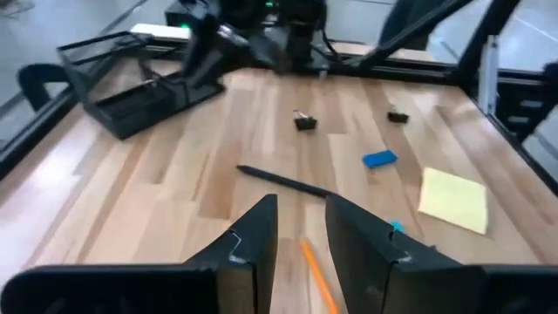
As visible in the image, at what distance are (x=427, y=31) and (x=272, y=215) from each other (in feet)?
1.93

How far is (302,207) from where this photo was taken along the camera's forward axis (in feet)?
1.13

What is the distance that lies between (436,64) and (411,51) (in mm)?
89

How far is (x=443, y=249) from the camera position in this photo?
31.8 centimetres

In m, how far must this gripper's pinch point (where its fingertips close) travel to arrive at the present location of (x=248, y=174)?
0.27

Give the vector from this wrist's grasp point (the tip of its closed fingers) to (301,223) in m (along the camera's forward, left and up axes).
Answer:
(0.218, -0.014, -0.056)

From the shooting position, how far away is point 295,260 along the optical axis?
0.29 metres

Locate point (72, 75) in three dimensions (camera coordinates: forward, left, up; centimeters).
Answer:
(38.7, 28.8, 11.6)

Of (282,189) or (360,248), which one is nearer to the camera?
(360,248)

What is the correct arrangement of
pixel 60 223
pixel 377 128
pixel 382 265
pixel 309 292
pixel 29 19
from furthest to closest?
pixel 29 19 → pixel 377 128 → pixel 60 223 → pixel 309 292 → pixel 382 265

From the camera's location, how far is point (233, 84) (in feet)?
1.76

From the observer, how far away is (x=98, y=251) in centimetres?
28.1

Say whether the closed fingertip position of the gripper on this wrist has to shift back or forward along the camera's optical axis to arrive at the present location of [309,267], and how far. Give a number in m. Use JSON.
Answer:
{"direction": "forward", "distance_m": 0.181}

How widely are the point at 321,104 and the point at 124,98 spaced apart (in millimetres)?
325

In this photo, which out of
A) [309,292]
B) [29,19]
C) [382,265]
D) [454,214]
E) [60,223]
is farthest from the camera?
[29,19]

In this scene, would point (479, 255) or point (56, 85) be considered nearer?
point (479, 255)

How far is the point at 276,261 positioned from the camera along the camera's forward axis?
11.50 inches

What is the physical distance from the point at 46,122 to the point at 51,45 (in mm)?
2690

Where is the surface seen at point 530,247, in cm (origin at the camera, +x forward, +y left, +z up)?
(33.0, -29.5, -10.4)

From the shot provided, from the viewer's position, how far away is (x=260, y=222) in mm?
79

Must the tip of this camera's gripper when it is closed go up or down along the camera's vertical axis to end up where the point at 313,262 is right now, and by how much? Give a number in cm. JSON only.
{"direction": "down", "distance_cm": 8.8}

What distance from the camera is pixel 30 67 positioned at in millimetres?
430

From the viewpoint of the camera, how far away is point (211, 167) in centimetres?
37.6

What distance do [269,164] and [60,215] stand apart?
247 millimetres

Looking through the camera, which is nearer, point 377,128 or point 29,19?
point 377,128

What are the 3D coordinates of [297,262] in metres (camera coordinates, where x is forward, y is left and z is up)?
(0.293, -0.018, -0.107)

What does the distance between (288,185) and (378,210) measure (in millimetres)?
117
